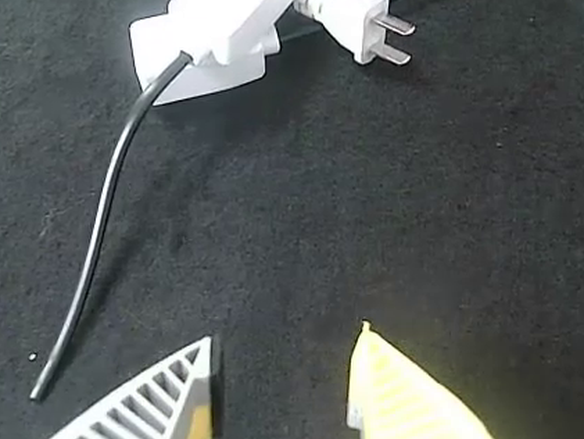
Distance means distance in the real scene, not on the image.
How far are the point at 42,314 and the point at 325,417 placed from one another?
0.12m

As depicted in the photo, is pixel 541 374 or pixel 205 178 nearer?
pixel 541 374

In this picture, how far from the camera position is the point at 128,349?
8.74 inches

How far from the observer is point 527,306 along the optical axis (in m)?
0.21

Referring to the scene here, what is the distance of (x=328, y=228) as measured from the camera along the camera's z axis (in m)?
0.23

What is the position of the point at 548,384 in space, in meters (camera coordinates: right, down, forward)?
(0.078, 0.050, 0.194)

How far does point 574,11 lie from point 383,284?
0.14m

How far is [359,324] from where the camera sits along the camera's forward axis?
213mm

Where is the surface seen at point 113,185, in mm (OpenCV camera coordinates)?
(-70, -13, 241)

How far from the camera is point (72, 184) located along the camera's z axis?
26.2 centimetres

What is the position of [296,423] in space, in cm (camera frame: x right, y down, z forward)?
(0.1, 6.6, 20.0)

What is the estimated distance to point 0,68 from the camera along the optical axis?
303mm

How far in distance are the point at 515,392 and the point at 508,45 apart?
0.457 ft

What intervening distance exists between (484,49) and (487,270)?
0.10 m

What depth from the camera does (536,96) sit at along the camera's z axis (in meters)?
0.25

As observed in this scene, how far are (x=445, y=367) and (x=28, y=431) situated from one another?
0.14 m

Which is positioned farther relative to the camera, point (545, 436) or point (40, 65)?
point (40, 65)

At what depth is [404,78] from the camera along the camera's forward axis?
260 millimetres

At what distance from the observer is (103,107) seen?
0.28 meters

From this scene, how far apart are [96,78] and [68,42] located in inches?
1.19
